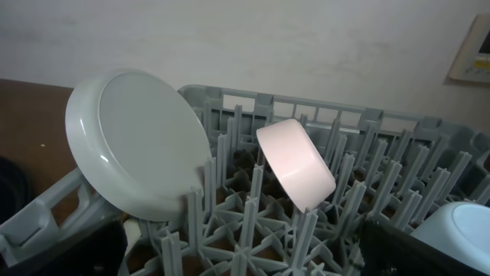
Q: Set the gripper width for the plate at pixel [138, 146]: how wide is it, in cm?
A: 15.5cm.
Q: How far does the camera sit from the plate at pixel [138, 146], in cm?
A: 23.8cm.
